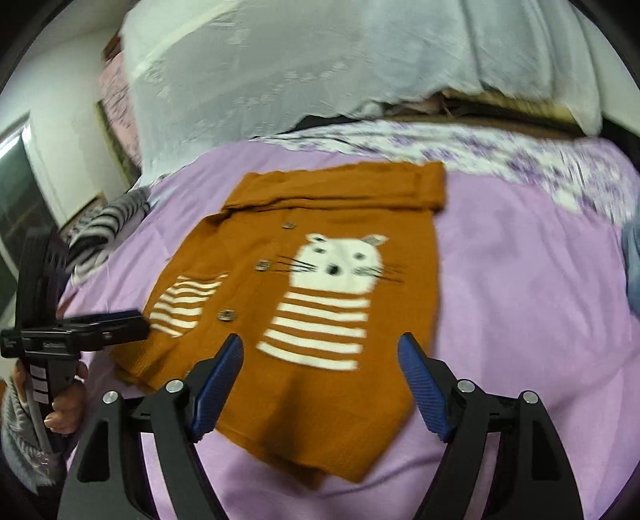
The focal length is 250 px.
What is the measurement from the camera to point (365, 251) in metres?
0.208

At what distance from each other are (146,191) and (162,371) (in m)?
0.559

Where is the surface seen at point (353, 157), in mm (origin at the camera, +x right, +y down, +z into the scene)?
(57, -214, 421)

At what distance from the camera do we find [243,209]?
0.344 meters

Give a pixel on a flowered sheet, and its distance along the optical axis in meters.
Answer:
(520, 156), 0.274 meters

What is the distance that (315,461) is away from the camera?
0.099m

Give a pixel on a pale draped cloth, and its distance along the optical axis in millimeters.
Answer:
(320,60), 542 millimeters

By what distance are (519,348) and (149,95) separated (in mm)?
1420

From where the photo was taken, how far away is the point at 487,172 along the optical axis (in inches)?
11.48

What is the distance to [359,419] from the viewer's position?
0.114 metres

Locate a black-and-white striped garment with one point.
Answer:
(104, 232)

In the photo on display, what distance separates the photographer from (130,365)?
0.551 feet

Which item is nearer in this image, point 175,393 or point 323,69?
point 175,393

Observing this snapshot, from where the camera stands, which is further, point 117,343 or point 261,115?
point 261,115

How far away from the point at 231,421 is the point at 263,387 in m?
0.031

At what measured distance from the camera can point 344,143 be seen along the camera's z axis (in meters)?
0.491

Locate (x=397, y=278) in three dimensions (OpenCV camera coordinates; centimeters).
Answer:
(5.7, 0.4, 18.1)

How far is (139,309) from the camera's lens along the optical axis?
23.7cm

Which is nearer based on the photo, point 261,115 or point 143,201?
point 143,201

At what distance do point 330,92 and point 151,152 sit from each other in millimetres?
917
